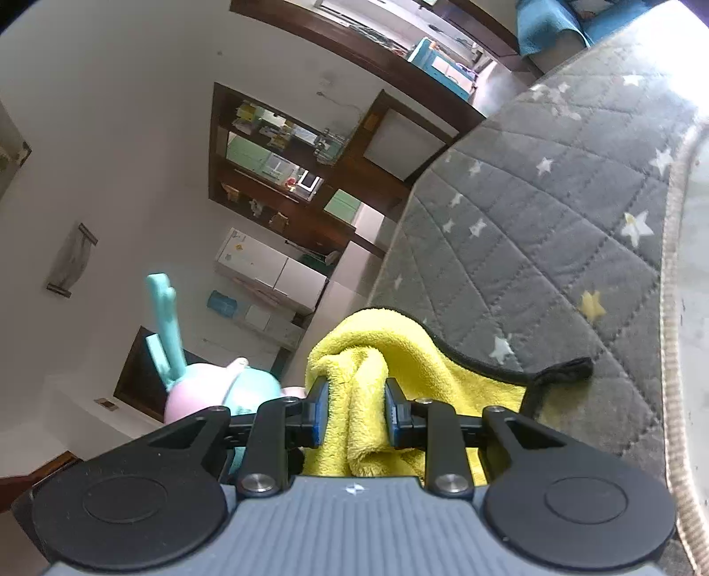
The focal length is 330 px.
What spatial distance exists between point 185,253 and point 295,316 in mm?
1788

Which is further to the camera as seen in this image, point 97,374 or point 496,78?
point 97,374

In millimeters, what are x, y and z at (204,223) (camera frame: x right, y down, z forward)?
(-2076, -1192, 4214)

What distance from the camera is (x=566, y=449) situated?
0.200 ft

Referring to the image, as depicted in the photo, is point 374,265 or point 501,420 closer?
point 501,420

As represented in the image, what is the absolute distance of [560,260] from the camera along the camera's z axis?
221 millimetres

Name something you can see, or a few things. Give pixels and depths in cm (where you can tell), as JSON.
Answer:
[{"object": "folded yellow cloth", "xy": [390, 355], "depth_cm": 13.8}, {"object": "container", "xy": [217, 390]}]

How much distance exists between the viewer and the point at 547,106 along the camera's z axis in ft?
1.00

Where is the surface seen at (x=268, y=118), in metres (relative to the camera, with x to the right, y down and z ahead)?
(-0.873, -1.972, 2.946)

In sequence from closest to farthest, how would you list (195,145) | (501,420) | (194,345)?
(501,420)
(195,145)
(194,345)

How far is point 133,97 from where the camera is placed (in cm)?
200.6

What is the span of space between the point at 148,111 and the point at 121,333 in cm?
282.4

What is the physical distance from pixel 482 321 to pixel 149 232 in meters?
4.75

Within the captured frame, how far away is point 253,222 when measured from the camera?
4565 mm

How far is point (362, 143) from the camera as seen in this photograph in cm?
186.4

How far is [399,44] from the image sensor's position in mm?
2920

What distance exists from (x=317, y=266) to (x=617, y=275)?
180.32 inches

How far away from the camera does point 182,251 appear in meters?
4.08
